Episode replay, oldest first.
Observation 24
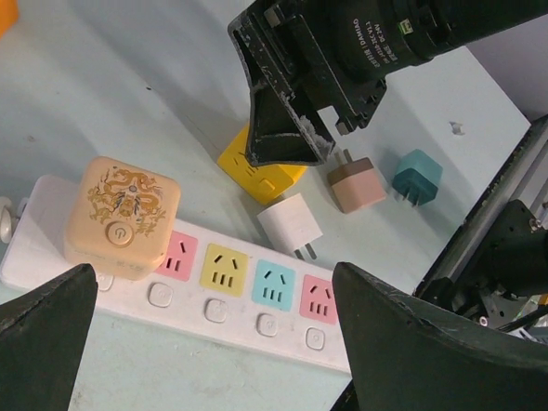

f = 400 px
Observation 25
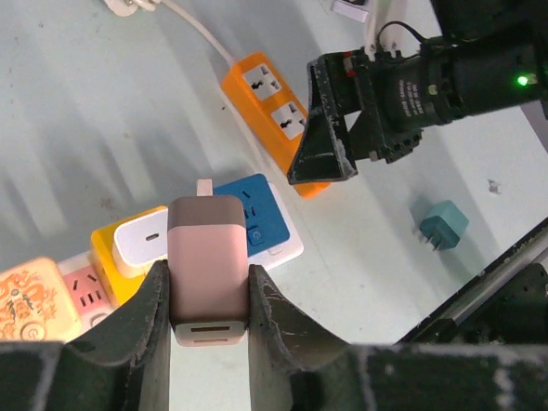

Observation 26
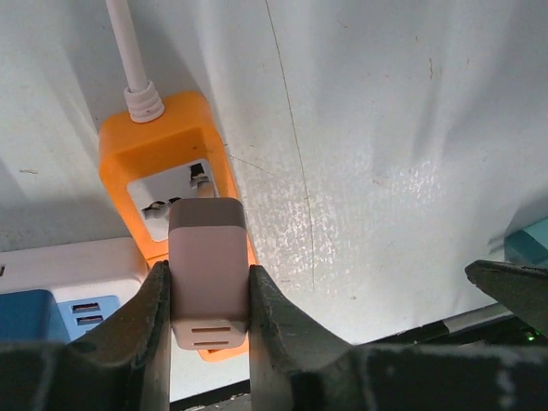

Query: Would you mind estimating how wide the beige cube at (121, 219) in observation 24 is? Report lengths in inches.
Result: 2.2in.
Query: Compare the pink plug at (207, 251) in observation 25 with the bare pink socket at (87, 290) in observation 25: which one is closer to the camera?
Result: The pink plug.
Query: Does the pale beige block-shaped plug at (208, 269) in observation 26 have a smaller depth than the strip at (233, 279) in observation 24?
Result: Yes.
